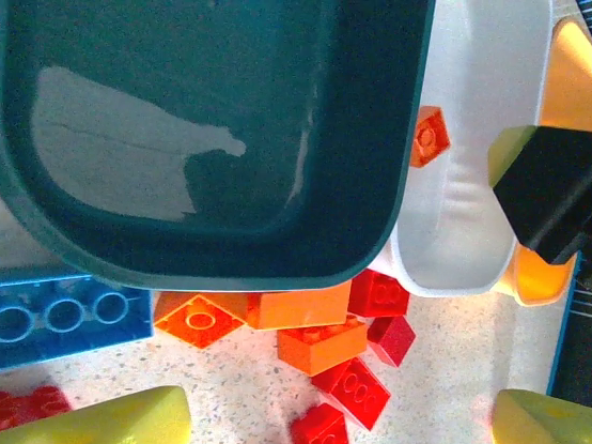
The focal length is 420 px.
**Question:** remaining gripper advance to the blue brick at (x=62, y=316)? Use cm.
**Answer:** 5.9 centimeters

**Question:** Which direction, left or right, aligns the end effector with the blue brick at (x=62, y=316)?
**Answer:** Left

